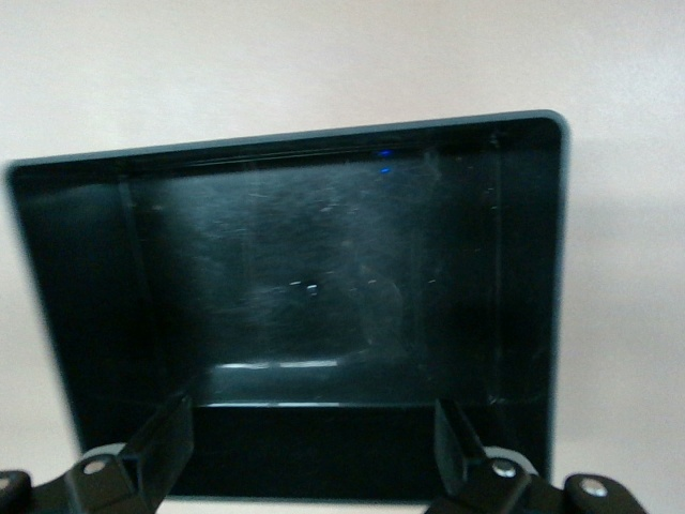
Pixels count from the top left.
<question>Give me the range from the camera to pixel x=522, y=285. Reply in plain English.</question>
<answer>Depth: 28.8 centimetres.</answer>
<question>Pixel x=77, y=32 is how far from the camera? Reply in plain English.</question>
<answer>Roughly 31.8 centimetres from the viewpoint.</answer>
<question>Looking at this photo, what's the depth of pixel x=480, y=21? Reply in plain English.</question>
<answer>Roughly 28.7 centimetres.</answer>
<question>So how far away from us is pixel x=427, y=368 in this picture? Reply in plain English.</question>
<answer>Roughly 33.8 centimetres.</answer>
